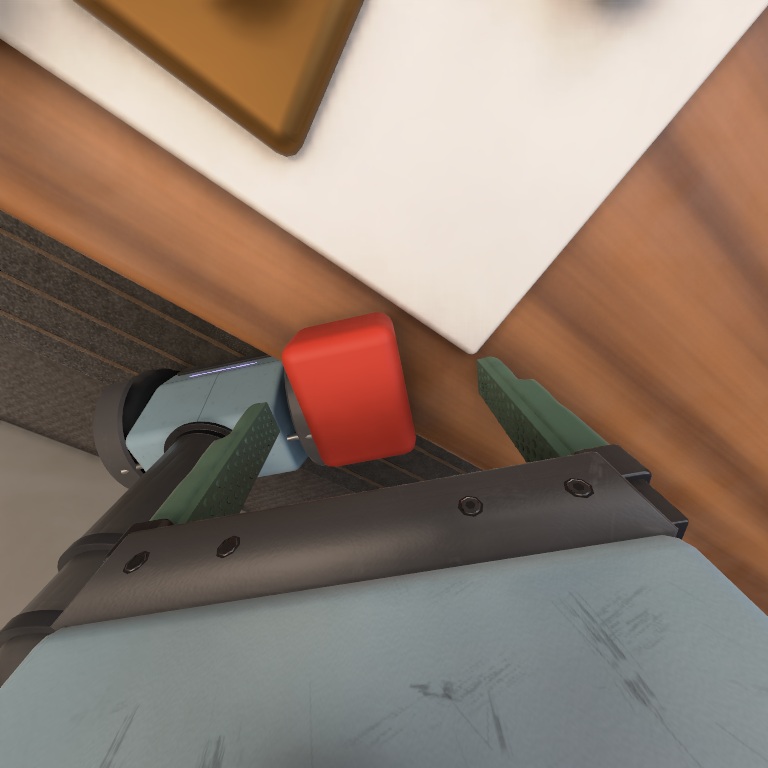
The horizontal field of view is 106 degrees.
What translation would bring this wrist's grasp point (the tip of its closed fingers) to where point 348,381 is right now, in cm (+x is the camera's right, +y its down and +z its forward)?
(-1.1, -0.8, -1.9)

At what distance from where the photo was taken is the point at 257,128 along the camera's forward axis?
0.110 meters

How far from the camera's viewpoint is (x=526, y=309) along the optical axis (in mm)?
161

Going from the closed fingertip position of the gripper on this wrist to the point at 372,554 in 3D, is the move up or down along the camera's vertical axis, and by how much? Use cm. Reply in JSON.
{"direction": "down", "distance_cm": 2.4}

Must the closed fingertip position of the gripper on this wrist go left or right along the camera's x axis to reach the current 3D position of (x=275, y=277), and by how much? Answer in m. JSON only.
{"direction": "left", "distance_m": 0.051}

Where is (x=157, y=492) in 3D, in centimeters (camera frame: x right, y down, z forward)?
(-36.3, 17.4, 45.7)

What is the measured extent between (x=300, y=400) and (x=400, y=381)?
0.162 ft

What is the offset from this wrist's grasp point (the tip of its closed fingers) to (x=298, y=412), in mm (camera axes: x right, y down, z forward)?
(-181, 55, 469)

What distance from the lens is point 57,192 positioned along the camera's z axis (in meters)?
0.130

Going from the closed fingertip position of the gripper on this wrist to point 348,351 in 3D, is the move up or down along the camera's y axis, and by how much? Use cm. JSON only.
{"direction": "up", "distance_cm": 2.1}

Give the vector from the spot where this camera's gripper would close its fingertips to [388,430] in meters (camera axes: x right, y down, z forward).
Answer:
(0.008, 0.017, -0.006)

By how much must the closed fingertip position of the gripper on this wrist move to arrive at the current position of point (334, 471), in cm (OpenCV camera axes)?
(-19.2, 34.3, 98.7)

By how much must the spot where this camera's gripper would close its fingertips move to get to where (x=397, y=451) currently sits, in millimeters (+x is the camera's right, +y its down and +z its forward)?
(13, 29, 1)

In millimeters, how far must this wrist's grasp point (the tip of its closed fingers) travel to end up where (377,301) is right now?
52

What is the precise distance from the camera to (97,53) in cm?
10.5

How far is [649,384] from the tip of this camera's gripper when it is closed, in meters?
0.181

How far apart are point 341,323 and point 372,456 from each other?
0.072 meters

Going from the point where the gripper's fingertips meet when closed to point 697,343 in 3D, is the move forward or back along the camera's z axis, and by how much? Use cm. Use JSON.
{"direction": "forward", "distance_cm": 2.1}

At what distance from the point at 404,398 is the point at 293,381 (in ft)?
0.177

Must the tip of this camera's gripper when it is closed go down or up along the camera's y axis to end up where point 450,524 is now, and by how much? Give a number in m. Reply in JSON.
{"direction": "down", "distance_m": 0.019}
